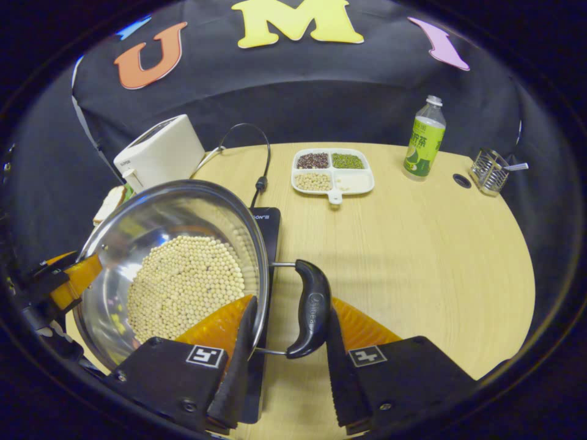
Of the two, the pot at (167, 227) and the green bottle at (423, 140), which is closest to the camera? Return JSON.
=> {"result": "pot"}
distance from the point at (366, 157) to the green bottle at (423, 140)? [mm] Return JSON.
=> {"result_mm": 161}
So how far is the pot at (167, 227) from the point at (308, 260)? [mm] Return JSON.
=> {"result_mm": 206}
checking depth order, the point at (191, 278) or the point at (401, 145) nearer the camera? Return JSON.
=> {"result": "point at (191, 278)"}
